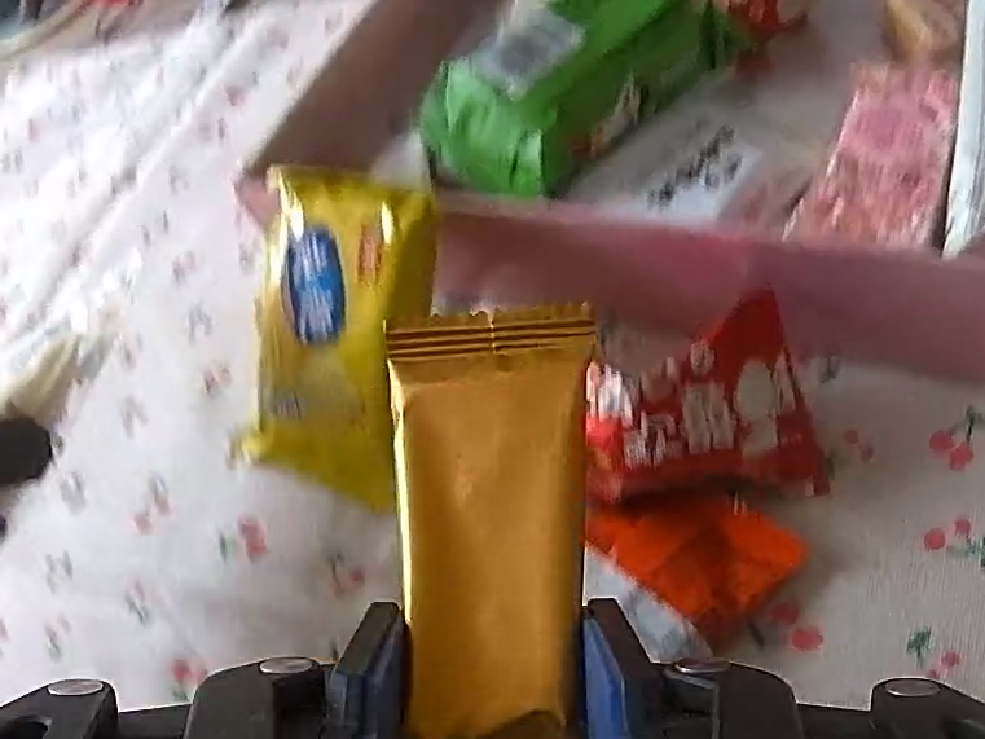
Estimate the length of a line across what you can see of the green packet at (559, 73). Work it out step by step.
Physical size ≈ 4.8 cm
Edge pixels: (521, 26), (615, 142)
Size in the image = √((615 − 521)² + (142 − 26)²) = 149 px
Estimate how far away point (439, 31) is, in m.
0.374
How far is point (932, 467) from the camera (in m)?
0.223
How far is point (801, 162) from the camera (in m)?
0.280
